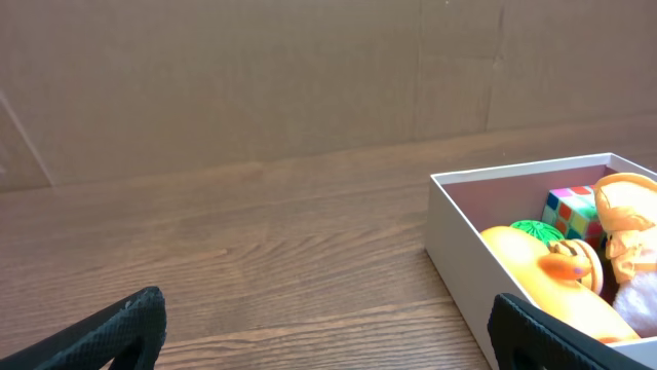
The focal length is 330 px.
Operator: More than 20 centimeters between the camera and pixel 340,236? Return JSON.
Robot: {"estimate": true}
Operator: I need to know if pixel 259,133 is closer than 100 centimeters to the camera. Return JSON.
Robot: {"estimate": true}
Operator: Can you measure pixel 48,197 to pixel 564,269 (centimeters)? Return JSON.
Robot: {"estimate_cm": 71.5}
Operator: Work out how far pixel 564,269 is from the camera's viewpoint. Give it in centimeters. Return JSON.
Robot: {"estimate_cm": 22.7}
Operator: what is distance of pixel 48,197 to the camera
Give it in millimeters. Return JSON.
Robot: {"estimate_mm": 555}
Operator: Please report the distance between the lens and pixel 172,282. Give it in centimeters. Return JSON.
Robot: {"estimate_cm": 35.5}
